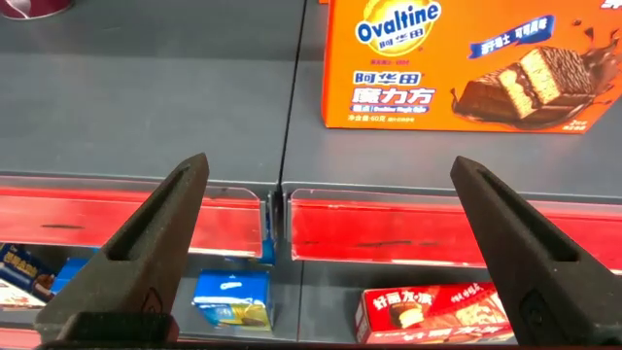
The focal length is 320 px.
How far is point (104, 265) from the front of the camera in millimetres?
72

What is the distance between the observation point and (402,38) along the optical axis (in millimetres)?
164

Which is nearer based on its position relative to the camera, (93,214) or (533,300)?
(533,300)

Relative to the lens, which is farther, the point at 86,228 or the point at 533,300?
the point at 86,228

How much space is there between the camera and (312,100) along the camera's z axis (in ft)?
0.765

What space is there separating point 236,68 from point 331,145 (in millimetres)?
115

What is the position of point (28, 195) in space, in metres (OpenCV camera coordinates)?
(-0.169, 0.013, 0.189)

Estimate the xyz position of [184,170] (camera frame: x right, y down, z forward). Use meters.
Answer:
(-0.043, -0.001, 0.107)

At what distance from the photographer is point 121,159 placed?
20.2cm

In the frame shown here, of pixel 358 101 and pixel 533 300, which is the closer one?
pixel 533 300

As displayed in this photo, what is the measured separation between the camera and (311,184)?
18.6cm

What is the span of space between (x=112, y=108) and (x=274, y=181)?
0.142 metres

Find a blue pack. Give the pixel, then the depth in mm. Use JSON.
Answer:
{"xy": [231, 297], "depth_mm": 417}

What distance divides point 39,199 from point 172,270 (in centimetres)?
16.1

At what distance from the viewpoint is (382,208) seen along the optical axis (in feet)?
0.589

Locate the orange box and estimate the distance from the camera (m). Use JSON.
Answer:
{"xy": [466, 63], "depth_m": 0.174}

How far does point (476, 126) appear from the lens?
20.6 cm

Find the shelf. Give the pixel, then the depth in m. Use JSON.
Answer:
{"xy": [146, 97], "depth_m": 0.238}

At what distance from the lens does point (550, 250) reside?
0.080 m

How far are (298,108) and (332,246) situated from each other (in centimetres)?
10.0
